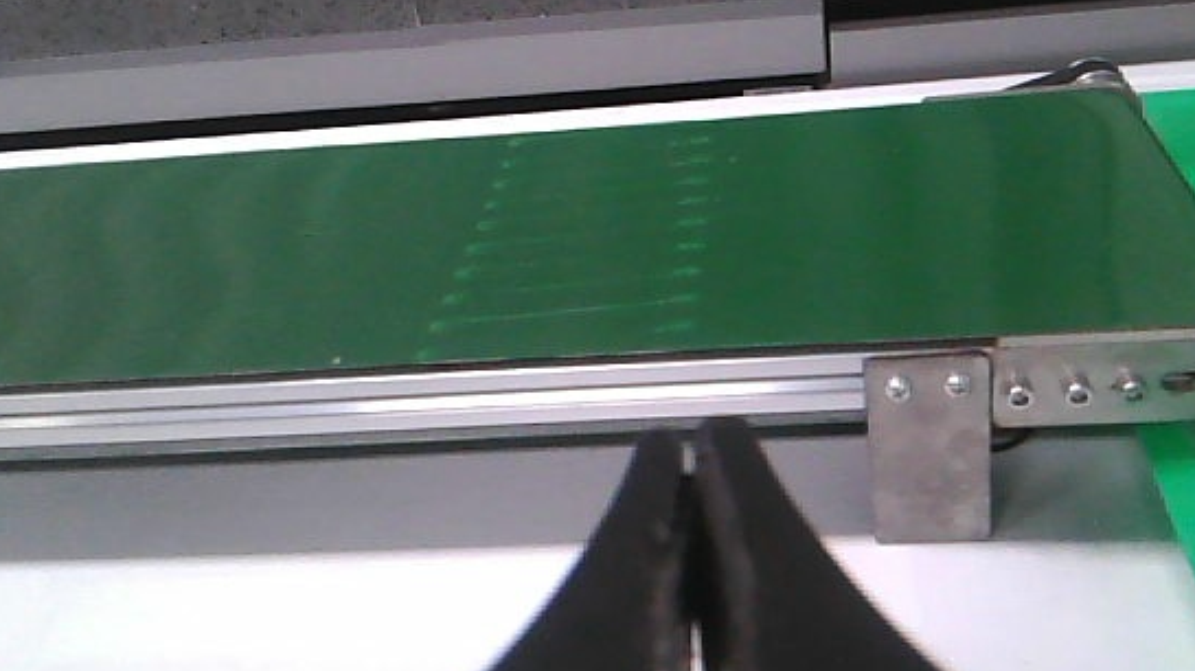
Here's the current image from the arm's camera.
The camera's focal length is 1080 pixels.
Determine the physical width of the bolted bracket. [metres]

0.033 meters

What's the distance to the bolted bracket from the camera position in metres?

0.298 meters

